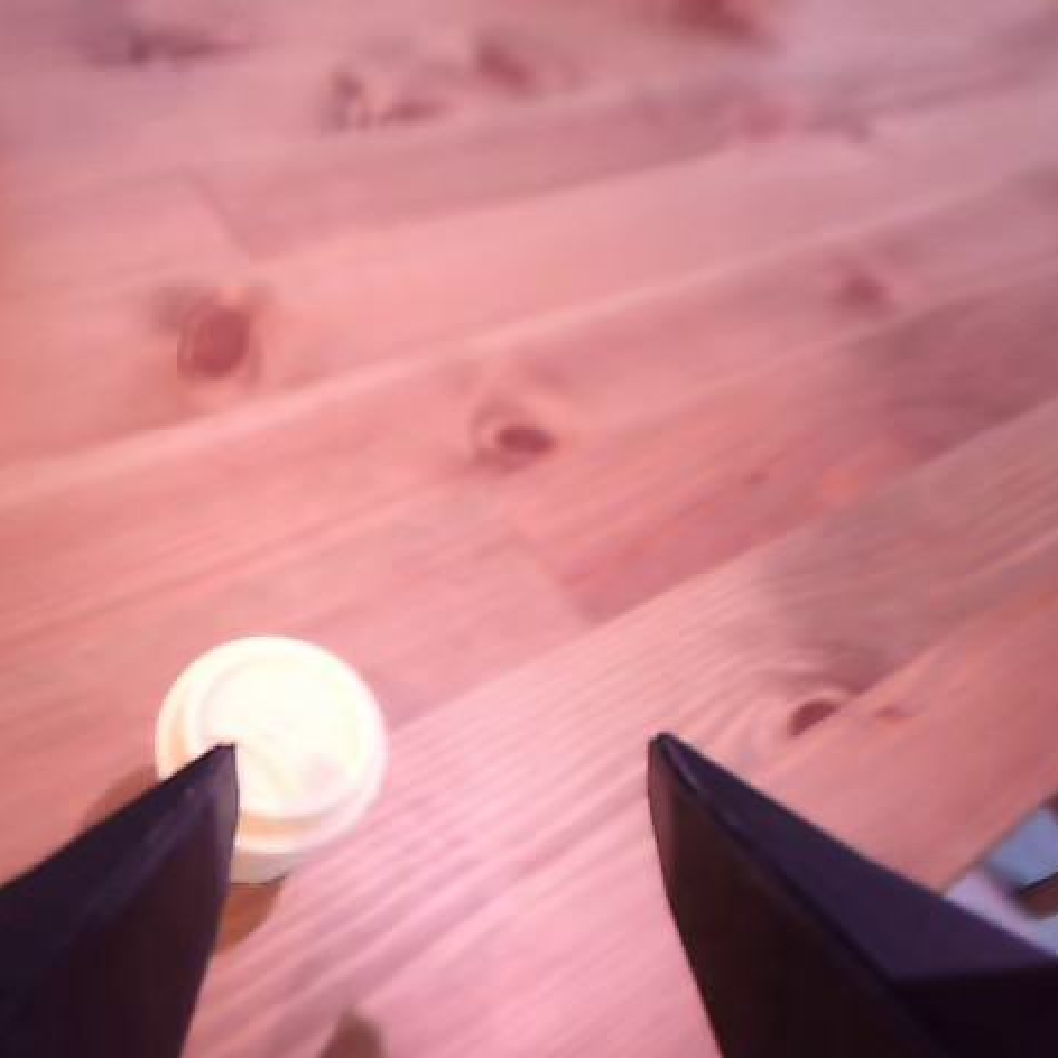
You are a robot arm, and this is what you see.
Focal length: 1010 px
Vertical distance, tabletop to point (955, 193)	0 mm
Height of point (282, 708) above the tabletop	39 mm
